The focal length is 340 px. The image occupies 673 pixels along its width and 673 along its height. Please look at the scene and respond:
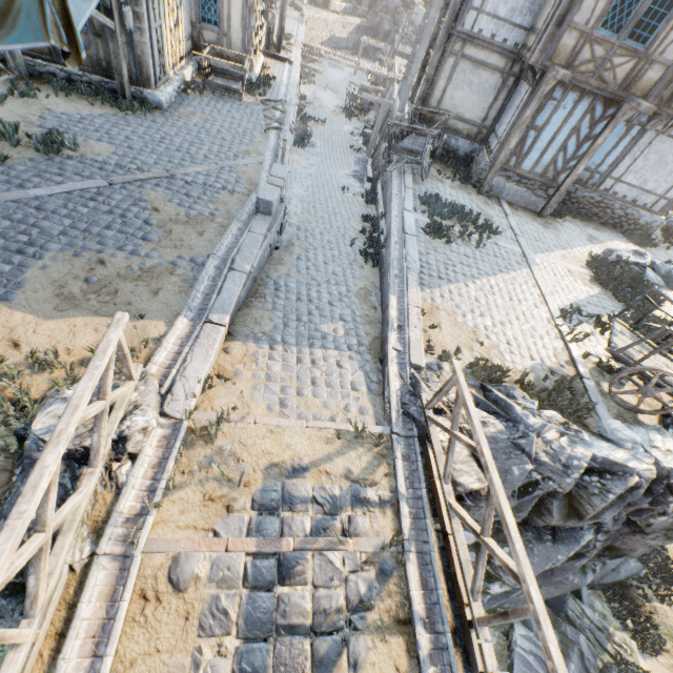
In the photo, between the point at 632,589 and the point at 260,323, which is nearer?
the point at 260,323

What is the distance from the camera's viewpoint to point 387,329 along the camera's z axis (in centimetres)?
677

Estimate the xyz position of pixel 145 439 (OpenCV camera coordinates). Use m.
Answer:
(-2.34, 1.25, 4.12)

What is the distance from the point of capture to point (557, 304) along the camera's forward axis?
9.23 meters

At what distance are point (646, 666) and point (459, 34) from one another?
2179cm

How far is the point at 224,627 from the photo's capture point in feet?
10.8

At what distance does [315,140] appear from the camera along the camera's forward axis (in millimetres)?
21375

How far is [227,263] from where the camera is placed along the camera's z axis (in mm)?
6723

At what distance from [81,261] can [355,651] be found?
6.97 m

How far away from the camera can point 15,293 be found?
516 centimetres

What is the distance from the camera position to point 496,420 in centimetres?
564

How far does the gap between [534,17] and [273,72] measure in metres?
11.6

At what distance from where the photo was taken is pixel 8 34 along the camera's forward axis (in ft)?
22.1

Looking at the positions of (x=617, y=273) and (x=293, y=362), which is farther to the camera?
(x=617, y=273)

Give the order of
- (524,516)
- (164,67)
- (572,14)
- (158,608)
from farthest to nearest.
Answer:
(164,67)
(572,14)
(524,516)
(158,608)

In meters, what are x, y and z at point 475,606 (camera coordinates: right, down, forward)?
(1.54, 2.97, 3.71)

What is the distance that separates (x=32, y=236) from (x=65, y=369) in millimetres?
3265

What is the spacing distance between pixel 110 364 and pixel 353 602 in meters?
3.68

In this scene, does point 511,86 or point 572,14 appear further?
point 511,86

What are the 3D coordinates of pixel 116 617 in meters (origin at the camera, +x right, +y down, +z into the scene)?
(-2.02, 2.57, 3.08)

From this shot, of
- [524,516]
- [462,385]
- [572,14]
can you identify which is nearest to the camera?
[462,385]

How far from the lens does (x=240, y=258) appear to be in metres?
6.83

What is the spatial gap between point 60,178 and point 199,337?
542 cm
